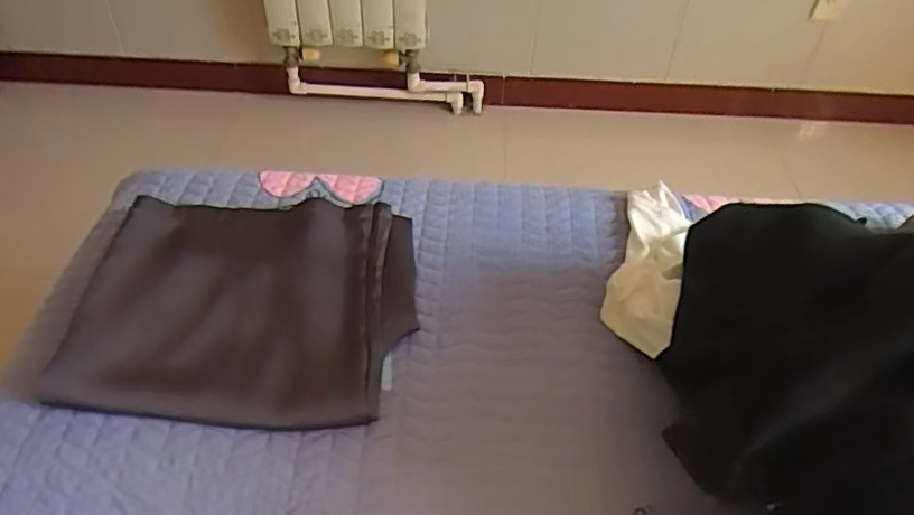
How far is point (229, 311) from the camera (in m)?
0.721
